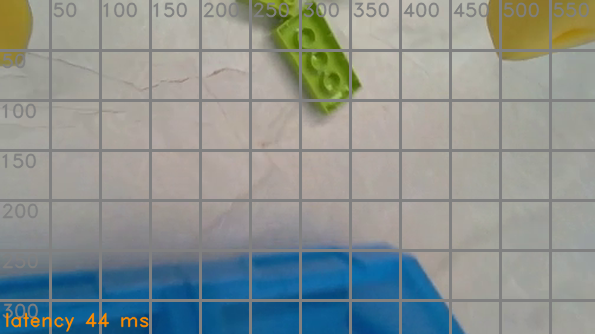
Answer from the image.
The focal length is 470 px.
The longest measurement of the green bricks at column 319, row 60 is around 2.5 inches.
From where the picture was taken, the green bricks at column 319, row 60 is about 11.6 inches away.
